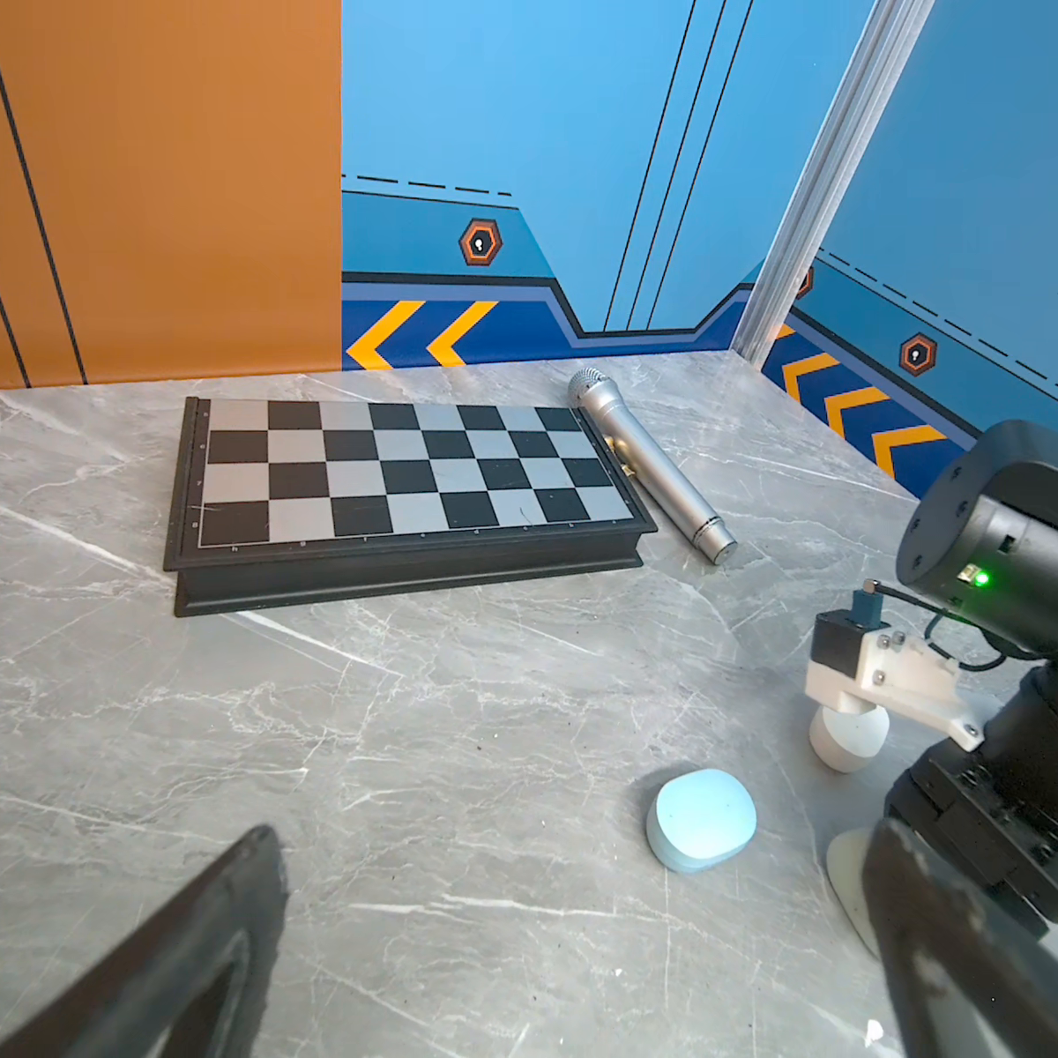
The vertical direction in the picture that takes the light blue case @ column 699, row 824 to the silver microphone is up.
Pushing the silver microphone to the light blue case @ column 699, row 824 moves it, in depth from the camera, closer
